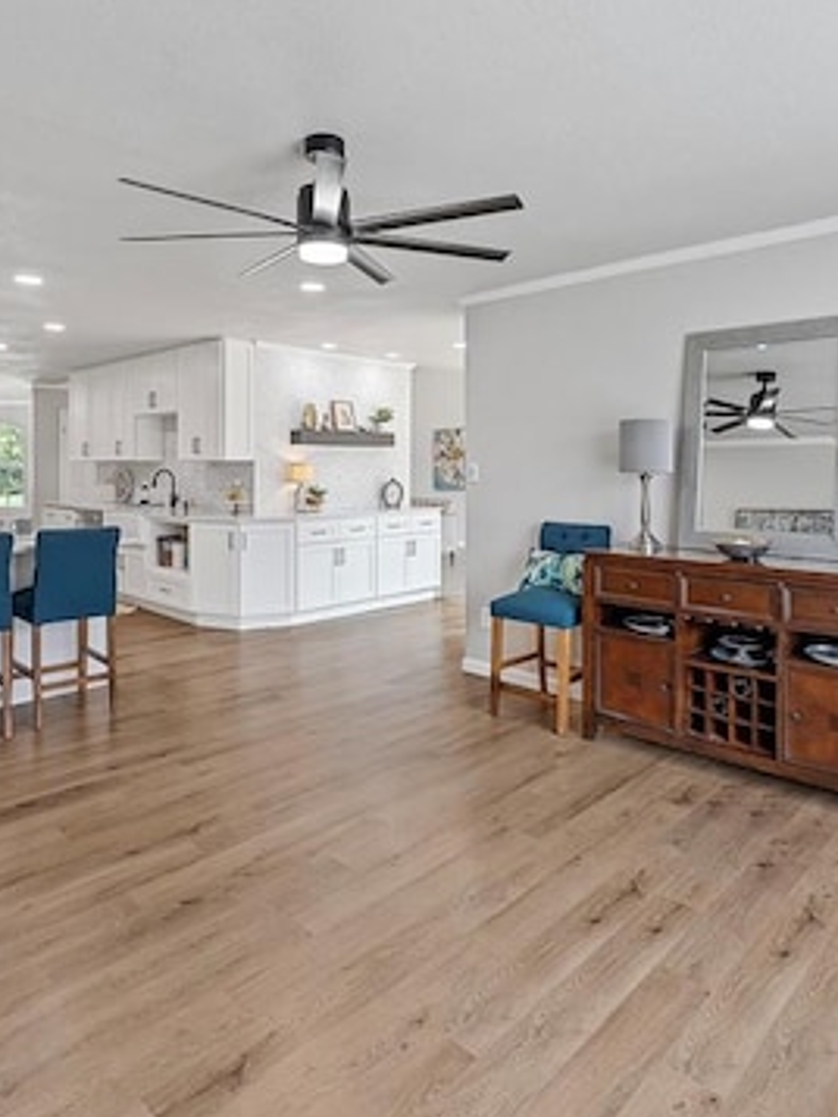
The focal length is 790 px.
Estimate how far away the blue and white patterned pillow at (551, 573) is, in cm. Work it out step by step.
Opposite edges: (519, 580), (582, 580)
Physical span ≈ 34.1 cm
Apparent span = 582 - 519 = 63 px
Depth = focal length * physical span / apparent span = 790 * 34.1 / 63 = 427.6 cm
